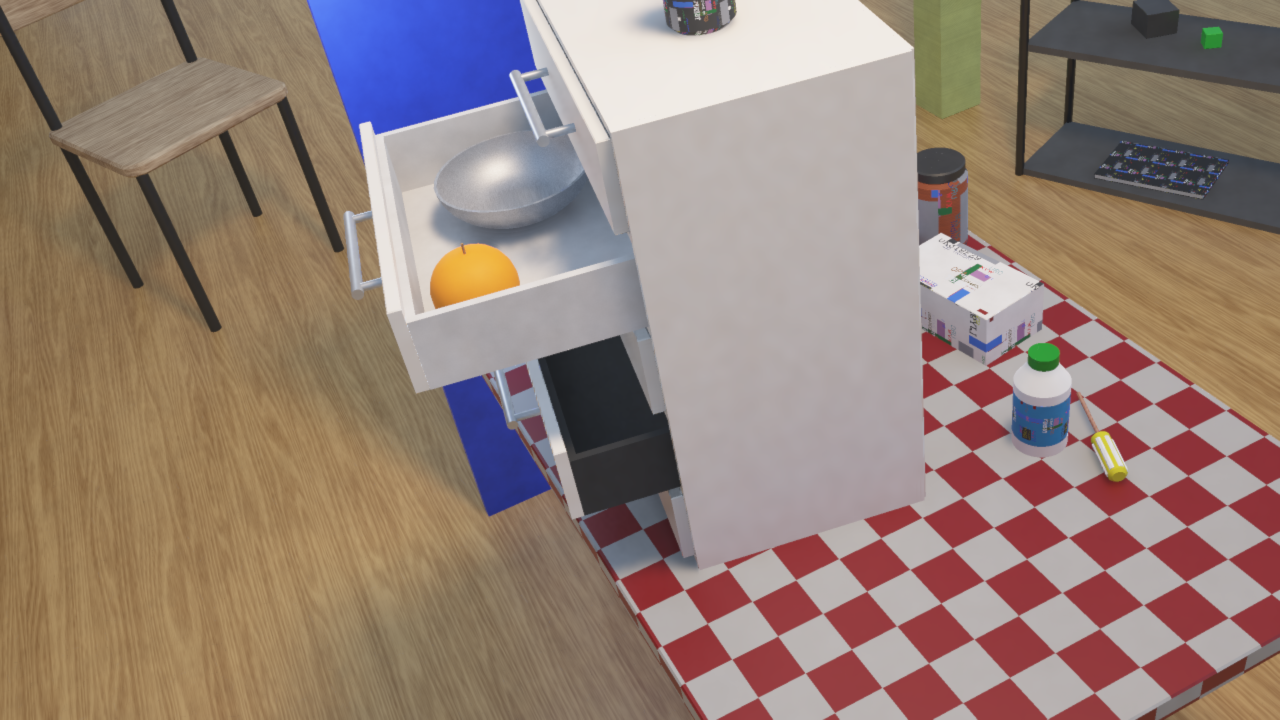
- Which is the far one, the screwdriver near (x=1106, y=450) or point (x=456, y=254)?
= screwdriver near (x=1106, y=450)
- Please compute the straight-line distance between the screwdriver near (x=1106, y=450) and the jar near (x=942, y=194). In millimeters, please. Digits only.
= 413
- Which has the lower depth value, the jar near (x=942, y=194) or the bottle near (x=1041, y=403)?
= bottle
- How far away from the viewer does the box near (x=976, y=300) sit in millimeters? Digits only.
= 1350
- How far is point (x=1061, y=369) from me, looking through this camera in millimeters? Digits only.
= 1192
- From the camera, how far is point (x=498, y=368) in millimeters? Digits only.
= 1011
